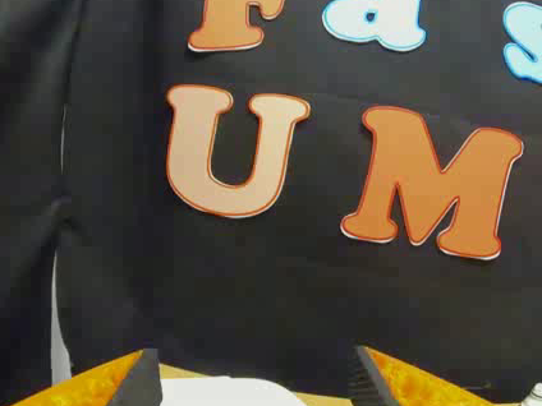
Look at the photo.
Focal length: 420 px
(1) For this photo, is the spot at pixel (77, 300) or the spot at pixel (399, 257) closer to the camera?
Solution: Looks like the spot at pixel (399, 257).
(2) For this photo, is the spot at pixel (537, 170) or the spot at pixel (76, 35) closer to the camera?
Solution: Looks like the spot at pixel (537, 170).
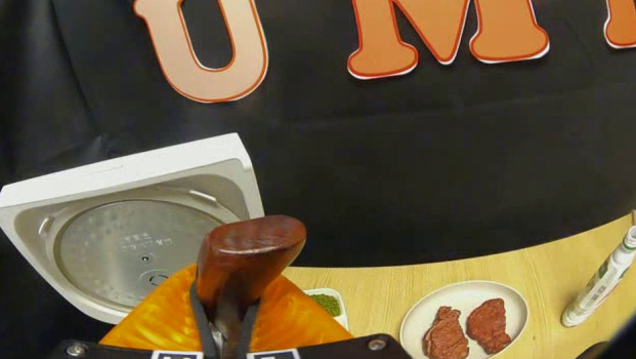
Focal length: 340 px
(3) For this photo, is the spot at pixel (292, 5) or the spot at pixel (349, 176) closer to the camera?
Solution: Looks like the spot at pixel (292, 5).
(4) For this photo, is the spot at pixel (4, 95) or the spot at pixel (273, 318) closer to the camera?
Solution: Looks like the spot at pixel (273, 318).
